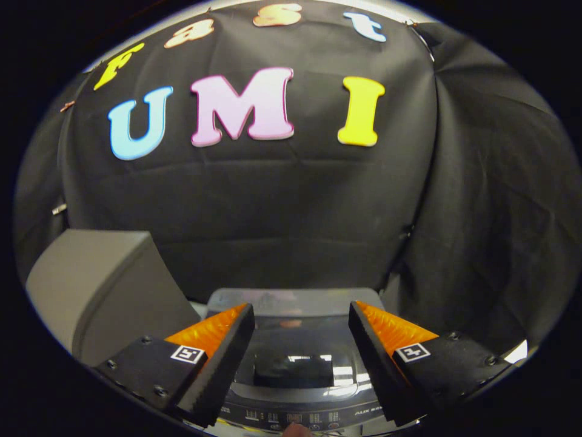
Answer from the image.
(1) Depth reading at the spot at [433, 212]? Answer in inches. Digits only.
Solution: 27.1
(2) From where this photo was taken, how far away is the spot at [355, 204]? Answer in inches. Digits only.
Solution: 29.9
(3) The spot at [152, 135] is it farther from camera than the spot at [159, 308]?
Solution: Yes.
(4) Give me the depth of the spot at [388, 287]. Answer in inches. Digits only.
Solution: 38.0
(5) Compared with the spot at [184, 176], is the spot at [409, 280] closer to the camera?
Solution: No.
